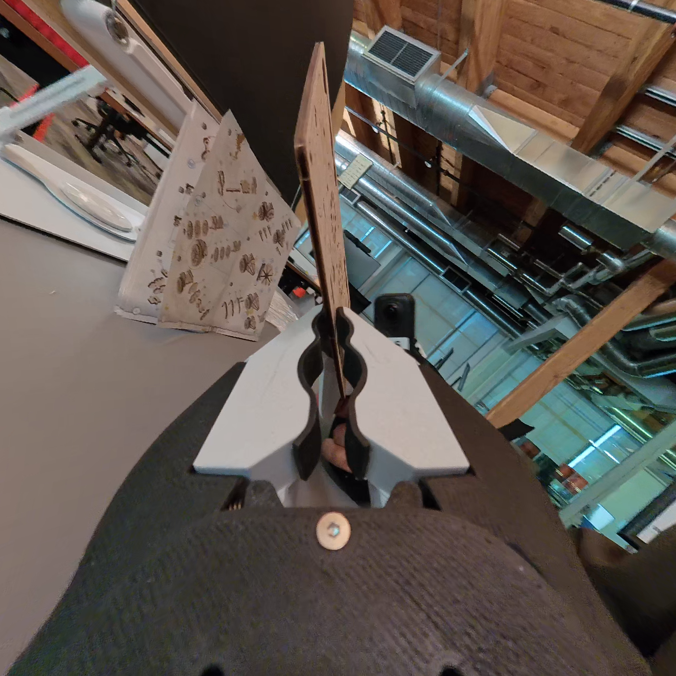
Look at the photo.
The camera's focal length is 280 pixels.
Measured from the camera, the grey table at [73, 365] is 5.7 inches away.
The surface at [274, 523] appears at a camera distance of 2.0 inches.
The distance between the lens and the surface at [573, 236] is 99.1 inches.
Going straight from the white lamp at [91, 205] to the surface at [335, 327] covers 12.4 inches.
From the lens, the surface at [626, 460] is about 117.6 inches away.
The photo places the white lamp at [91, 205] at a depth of 11.1 inches.
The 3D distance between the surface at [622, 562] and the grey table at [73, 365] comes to 19.1 inches.
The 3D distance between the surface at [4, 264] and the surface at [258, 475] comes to 8.4 inches.
